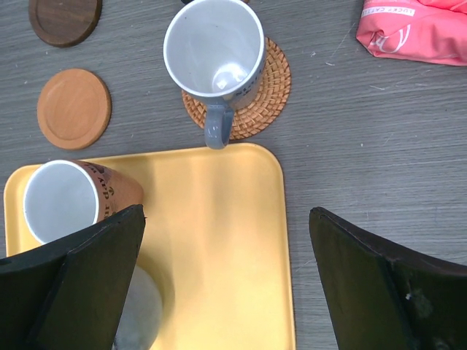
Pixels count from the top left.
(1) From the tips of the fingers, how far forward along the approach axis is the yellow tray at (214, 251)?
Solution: 4.3 centimetres
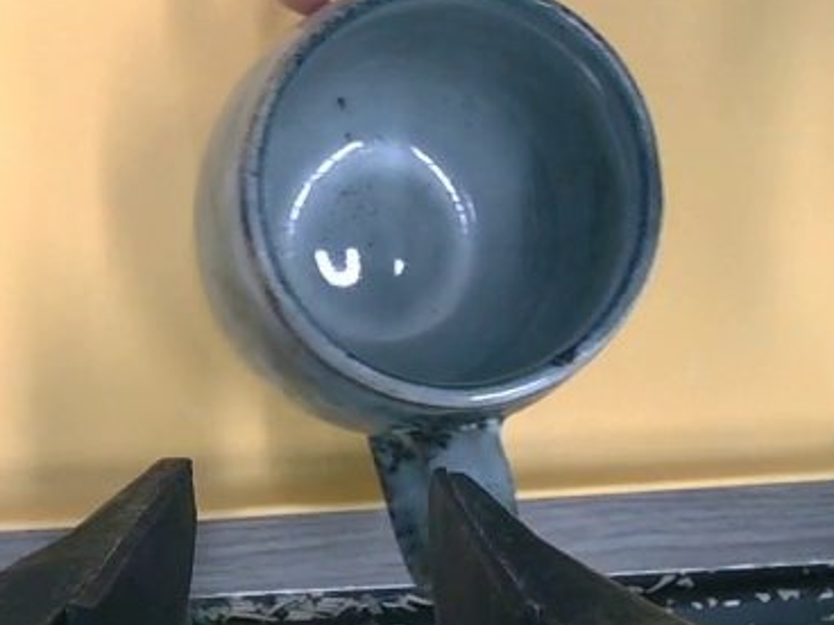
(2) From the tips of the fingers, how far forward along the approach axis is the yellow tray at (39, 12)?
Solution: 14.2 centimetres
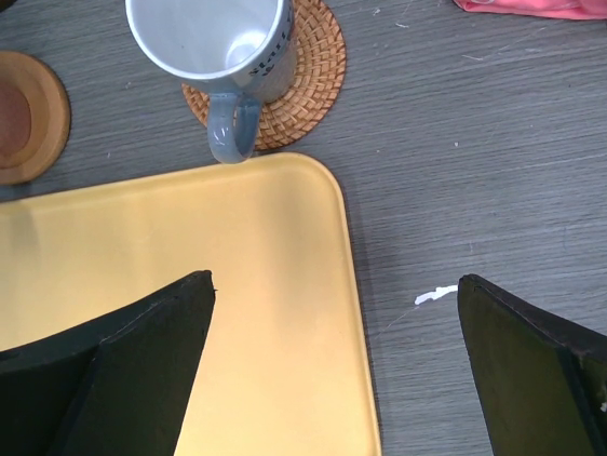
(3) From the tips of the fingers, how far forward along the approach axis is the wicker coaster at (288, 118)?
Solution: 14.2 centimetres
